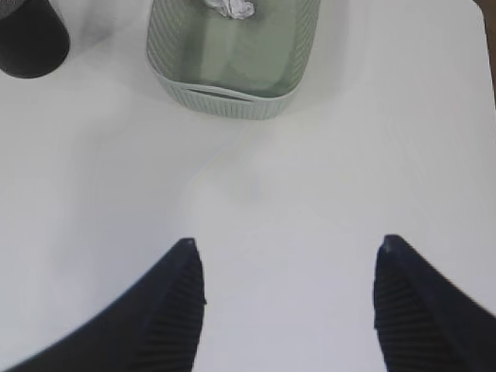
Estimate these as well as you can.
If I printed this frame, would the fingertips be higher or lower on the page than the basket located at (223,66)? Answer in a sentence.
In the frame, the fingertips appear lower than the basket located at (223,66).
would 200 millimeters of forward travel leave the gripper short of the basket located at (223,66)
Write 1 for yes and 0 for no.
1
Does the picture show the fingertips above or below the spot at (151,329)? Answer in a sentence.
In the picture, the fingertips are above the spot at (151,329).
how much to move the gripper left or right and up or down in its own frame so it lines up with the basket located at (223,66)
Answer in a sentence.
To center the basket located at (223,66) on the tool axis, the gripper moves 63 millimeters to the left and 55 millimeters down.
